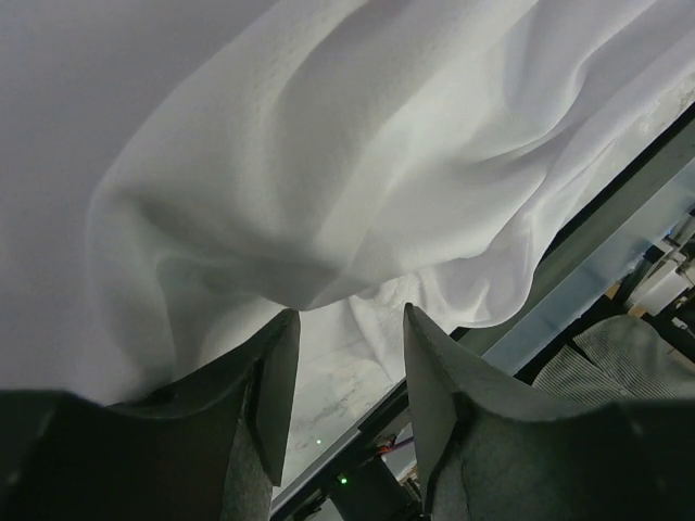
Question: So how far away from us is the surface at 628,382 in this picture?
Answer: Approx. 87.7 centimetres.

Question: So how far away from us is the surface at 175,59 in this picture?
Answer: Approx. 8.0 centimetres.

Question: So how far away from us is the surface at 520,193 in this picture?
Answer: Approx. 17.7 centimetres.

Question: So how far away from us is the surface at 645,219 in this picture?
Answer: Approx. 53.2 centimetres.

